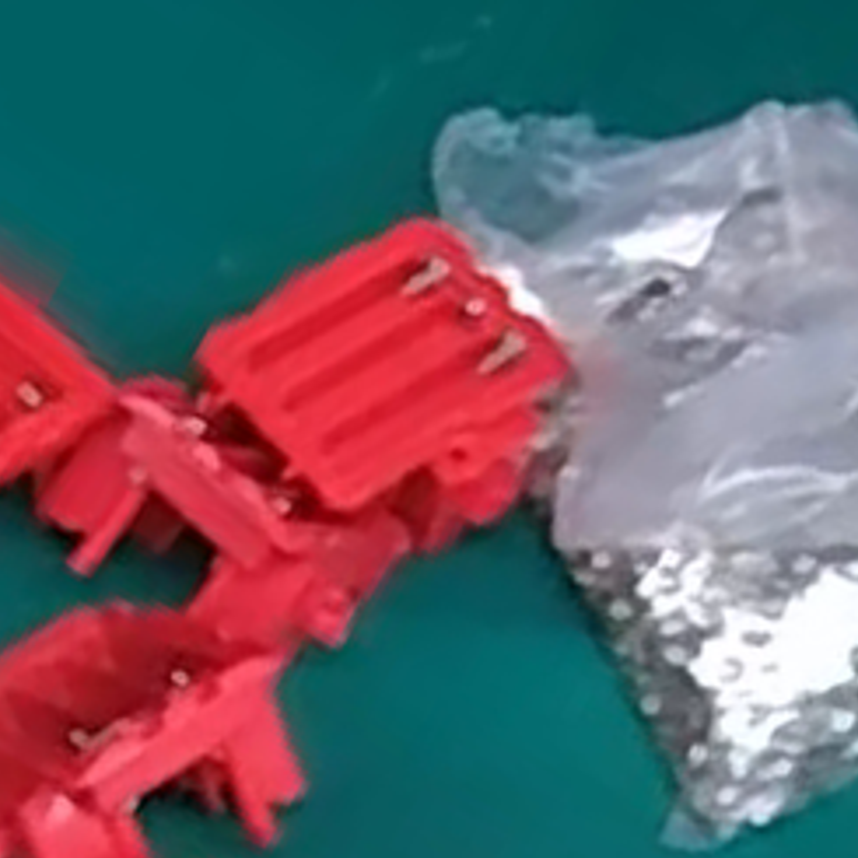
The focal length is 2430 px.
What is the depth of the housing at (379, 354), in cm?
51.5
